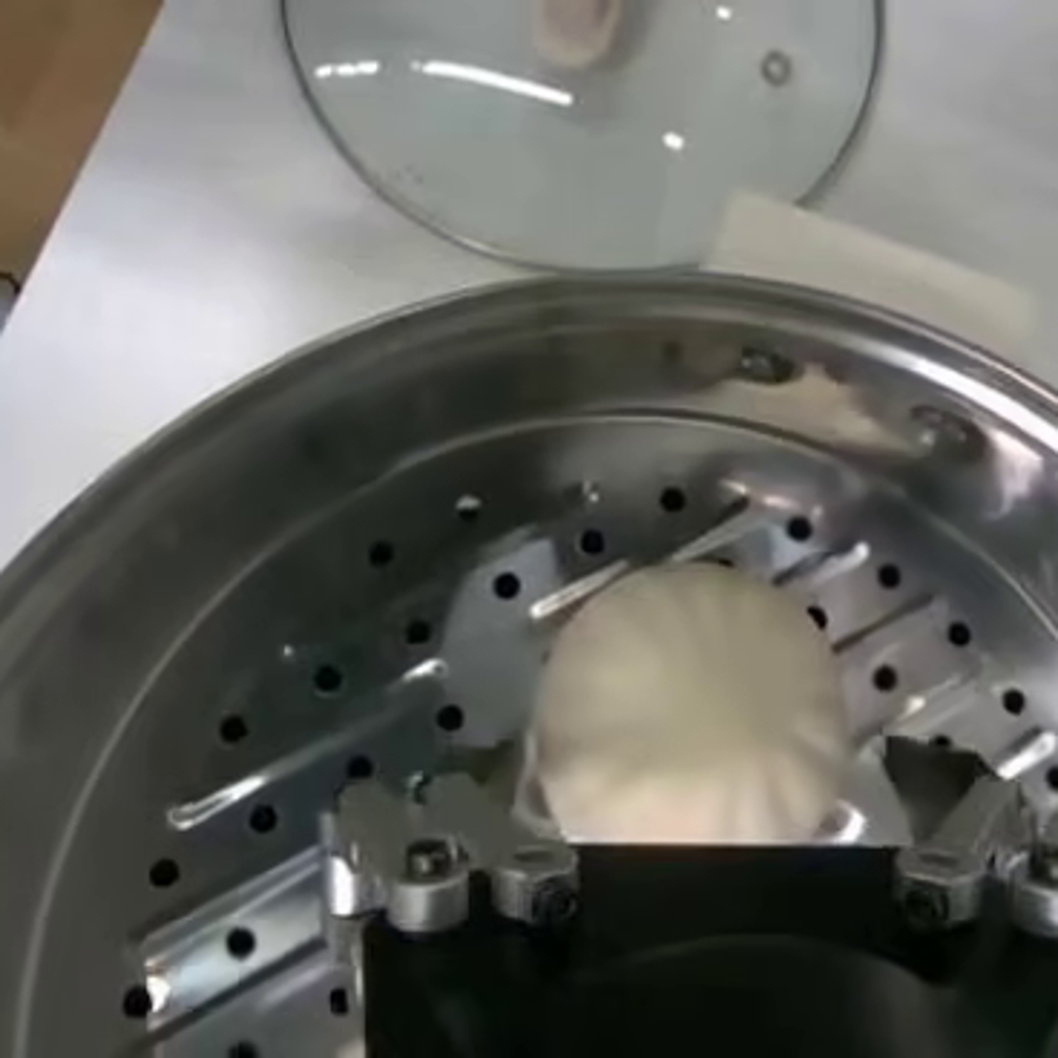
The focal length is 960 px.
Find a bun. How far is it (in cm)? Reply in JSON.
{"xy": [682, 714], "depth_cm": 23.3}
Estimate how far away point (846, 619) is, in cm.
24.9
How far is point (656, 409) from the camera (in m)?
0.241
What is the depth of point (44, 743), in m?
0.194
